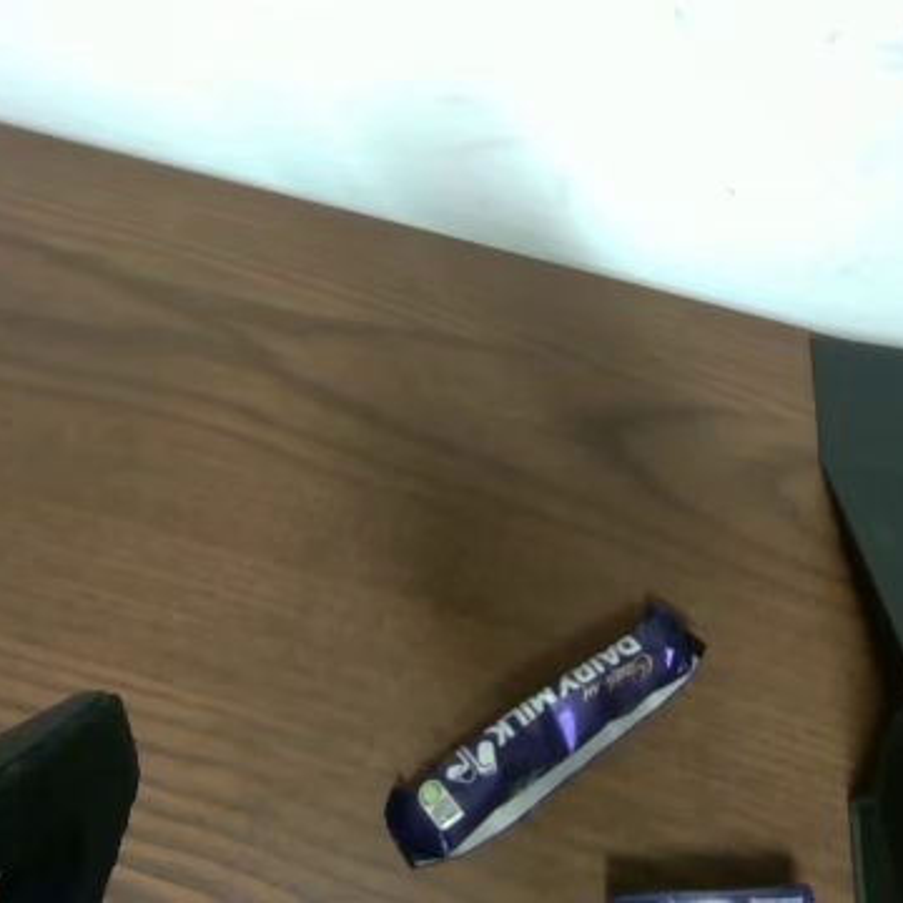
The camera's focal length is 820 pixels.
- the blue stick wrapper at (502, 773) position wrt fingertips: Right: 0 centimetres; down: 18 centimetres; forward: 16 centimetres
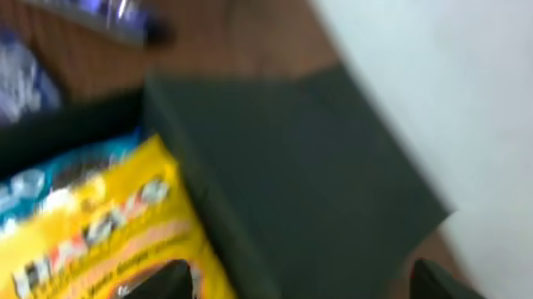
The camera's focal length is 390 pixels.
- the blue stick wrapper at (16, 85) position wrt fingertips: Left: 20 centimetres; up: 0 centimetres; forward: 19 centimetres
